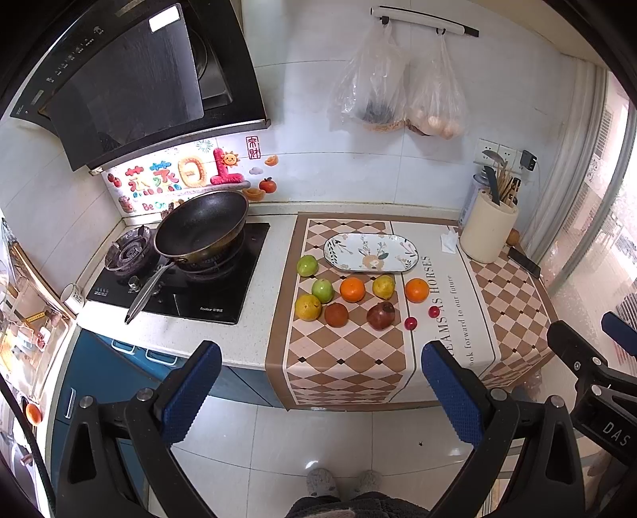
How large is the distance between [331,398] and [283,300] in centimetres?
31.0

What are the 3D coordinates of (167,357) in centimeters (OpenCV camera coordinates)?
(-43.4, 24.5, 56.1)

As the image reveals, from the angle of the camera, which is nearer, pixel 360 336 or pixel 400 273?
pixel 360 336

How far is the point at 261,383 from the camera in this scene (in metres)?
0.61

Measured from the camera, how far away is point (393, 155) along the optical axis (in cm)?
69.3

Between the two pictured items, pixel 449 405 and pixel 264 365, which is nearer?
pixel 449 405

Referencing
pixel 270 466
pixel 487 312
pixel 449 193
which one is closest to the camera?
pixel 487 312

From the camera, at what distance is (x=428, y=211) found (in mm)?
830

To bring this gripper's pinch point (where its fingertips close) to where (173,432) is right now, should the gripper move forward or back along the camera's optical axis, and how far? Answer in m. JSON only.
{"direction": "back", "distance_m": 0.070}

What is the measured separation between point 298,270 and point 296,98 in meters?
0.50

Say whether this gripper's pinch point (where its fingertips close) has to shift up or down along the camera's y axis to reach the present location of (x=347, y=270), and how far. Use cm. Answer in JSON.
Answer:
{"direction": "up", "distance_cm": 3.4}

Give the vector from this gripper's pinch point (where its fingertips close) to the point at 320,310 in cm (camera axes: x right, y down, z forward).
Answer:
(0.0, 5.7, 42.9)

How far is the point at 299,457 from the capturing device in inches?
36.46

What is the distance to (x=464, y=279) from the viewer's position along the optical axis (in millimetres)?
639

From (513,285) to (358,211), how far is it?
1.989ft

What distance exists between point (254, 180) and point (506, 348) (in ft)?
3.06

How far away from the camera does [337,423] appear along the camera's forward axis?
41.16 inches

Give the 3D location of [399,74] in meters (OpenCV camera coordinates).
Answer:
(0.195, -0.484, 0.436)

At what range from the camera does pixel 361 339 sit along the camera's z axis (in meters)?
0.54

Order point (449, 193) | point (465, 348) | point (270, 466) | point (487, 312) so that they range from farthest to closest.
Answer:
point (270, 466), point (449, 193), point (487, 312), point (465, 348)

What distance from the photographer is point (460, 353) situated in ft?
1.61

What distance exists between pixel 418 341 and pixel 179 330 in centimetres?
60.3

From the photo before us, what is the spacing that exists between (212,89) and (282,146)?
294mm

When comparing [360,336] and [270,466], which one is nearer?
[360,336]

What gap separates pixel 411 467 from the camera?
847mm

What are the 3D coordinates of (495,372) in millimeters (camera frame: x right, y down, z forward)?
(488, 284, 507)

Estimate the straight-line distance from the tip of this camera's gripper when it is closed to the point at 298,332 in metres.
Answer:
0.44
